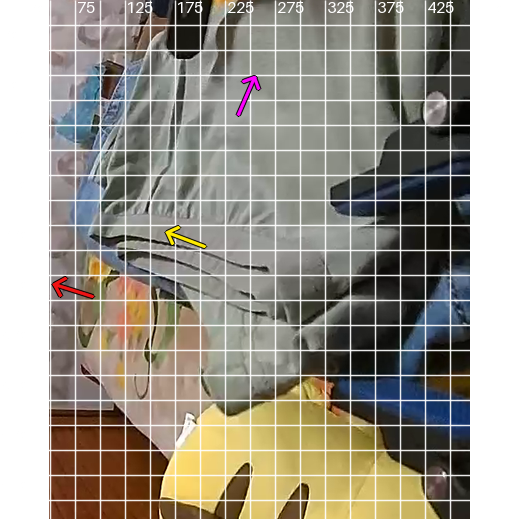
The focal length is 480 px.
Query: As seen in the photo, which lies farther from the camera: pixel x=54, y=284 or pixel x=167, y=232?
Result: pixel x=54, y=284
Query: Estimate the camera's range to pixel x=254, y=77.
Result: Roughly 17.1 cm from the viewpoint.
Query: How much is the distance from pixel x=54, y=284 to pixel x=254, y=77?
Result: Estimated: 194.2 cm.
